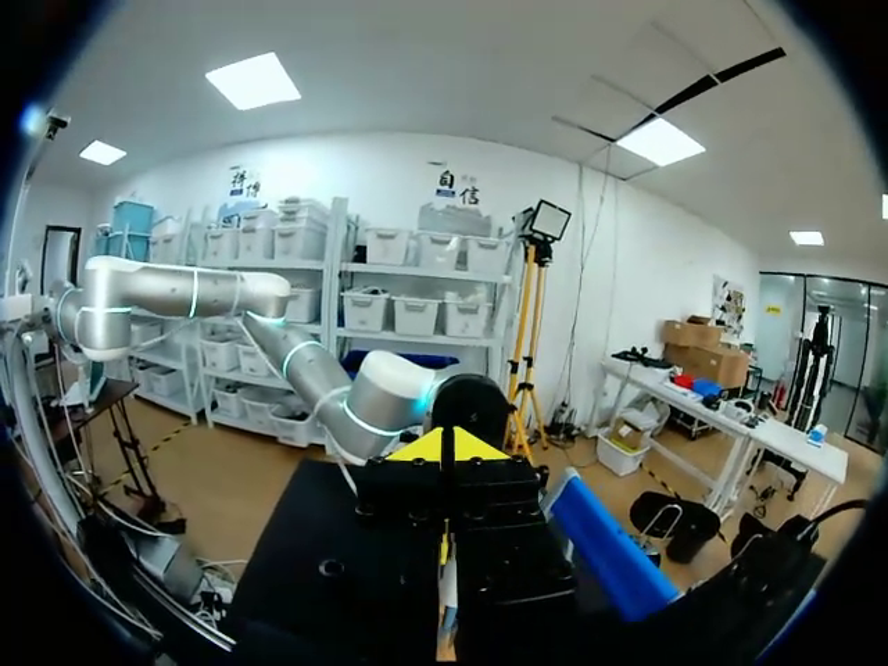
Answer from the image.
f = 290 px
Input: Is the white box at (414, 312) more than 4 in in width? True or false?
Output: True
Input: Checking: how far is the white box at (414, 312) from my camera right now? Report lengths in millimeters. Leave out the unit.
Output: 1744
